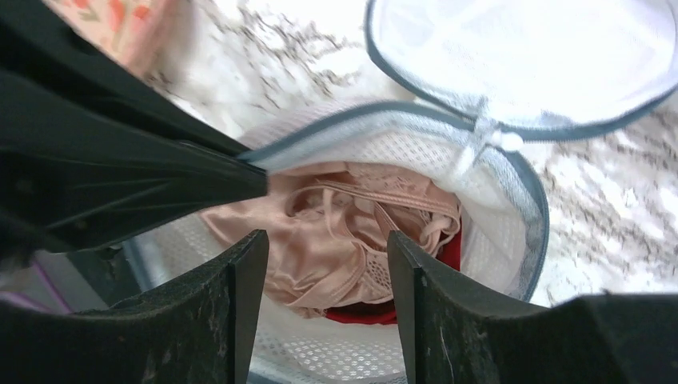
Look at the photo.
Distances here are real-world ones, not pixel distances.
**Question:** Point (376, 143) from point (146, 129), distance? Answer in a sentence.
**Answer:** Taking depth into account, point (376, 143) and point (146, 129) are 0.089m apart.

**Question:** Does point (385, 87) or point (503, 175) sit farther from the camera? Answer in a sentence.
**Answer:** Given point (385, 87) and point (503, 175), the farther one from the lens is point (385, 87).

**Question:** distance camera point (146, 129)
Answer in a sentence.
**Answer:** The z-distance from the camera to point (146, 129) is 0.118m.

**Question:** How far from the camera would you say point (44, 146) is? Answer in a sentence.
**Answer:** Point (44, 146) sits 0.089m from the camera.

